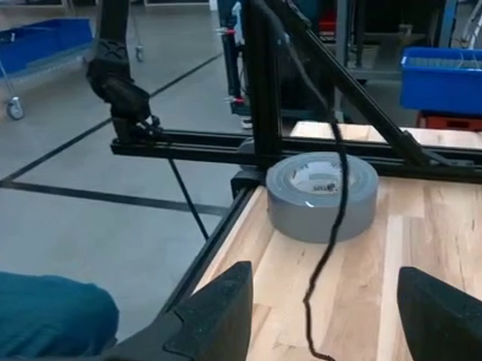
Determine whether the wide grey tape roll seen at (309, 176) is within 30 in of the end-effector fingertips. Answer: Yes
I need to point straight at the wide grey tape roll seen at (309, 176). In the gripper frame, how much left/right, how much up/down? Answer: 0.5 in to the right, then 2.9 in down
